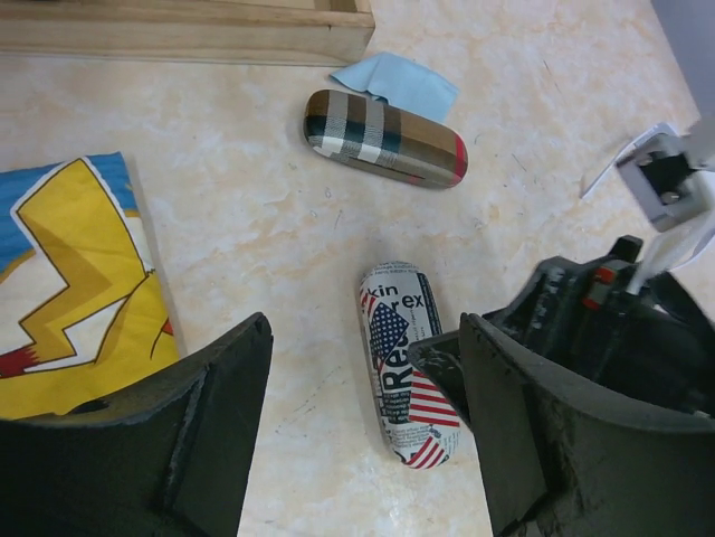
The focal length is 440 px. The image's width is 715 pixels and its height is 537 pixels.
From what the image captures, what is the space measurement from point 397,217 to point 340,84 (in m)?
0.144

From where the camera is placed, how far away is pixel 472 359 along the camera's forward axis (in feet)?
0.436

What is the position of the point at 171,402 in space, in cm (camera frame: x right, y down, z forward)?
(-3.4, 2.4, 7.8)

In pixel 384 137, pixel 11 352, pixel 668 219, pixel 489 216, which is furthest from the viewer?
pixel 489 216

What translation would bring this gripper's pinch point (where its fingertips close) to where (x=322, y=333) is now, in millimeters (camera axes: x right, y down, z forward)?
(-33, 32, 199)

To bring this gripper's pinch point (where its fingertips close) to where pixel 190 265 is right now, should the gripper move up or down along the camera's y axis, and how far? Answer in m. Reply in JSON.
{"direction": "up", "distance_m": 0.022}

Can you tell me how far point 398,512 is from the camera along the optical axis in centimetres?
33.0

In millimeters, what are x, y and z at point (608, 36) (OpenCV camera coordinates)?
(346, -328, 609)

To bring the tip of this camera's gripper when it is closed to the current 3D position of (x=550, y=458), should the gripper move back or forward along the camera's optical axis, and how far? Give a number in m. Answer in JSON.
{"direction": "back", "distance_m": 0.072}

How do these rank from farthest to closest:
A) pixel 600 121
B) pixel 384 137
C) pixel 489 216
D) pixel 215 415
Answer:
pixel 600 121 > pixel 489 216 > pixel 384 137 > pixel 215 415

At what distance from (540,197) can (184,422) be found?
46.5 centimetres

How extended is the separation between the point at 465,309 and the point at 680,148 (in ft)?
0.780

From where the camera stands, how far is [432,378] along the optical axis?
10.25 inches

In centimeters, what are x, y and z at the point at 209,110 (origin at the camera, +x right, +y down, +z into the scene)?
(-13.1, -13.5, 36.9)

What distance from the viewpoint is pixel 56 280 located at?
0.911 feet

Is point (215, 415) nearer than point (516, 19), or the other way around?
point (215, 415)

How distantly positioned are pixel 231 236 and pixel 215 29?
0.167 metres

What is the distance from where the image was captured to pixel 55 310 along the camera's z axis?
0.274m

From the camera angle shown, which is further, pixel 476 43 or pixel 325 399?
pixel 476 43

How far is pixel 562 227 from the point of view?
18.58 inches

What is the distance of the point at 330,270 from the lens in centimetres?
36.6

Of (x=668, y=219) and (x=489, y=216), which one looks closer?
(x=668, y=219)

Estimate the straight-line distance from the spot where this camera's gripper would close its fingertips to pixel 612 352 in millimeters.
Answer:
126

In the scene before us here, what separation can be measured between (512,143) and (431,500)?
368 mm

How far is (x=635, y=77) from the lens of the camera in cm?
60.3

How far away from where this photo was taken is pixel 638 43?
2.069ft

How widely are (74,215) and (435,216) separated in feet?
0.961
